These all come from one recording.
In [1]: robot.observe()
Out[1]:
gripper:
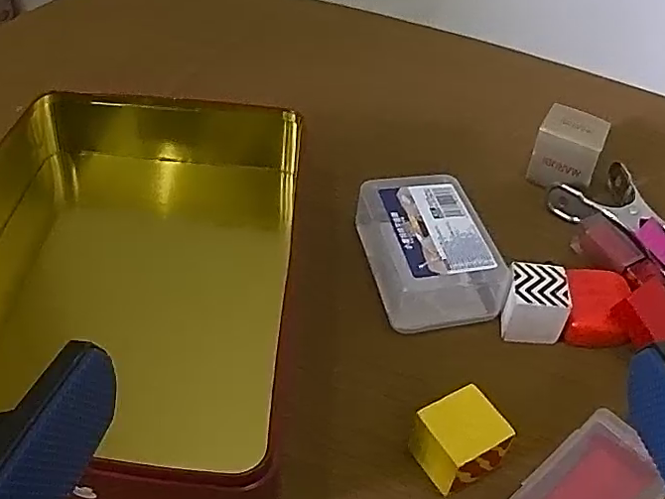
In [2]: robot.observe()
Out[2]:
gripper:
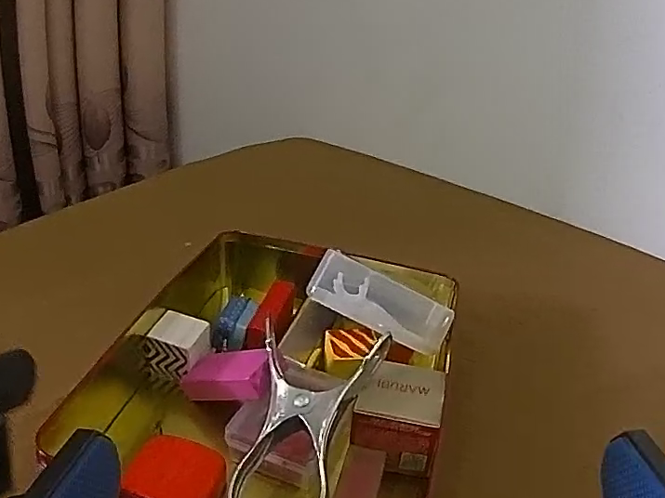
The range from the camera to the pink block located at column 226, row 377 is 11.6 inches.
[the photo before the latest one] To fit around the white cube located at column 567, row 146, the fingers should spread 1.8 inches.
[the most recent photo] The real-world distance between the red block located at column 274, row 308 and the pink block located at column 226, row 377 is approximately 2.9 inches.
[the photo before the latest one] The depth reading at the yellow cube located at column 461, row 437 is 8.5 inches.
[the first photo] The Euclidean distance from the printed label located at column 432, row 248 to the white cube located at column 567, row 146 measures 5.3 inches.
